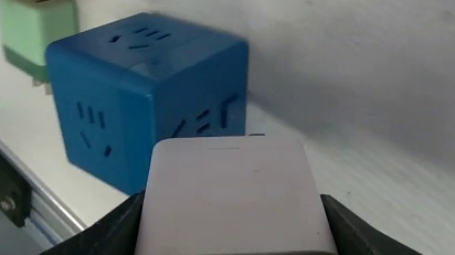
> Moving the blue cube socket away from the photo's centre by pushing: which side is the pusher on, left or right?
Right.
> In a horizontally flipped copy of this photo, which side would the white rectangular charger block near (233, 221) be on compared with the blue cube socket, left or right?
Left.
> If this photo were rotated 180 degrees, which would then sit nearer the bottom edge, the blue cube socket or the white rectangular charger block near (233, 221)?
The blue cube socket.
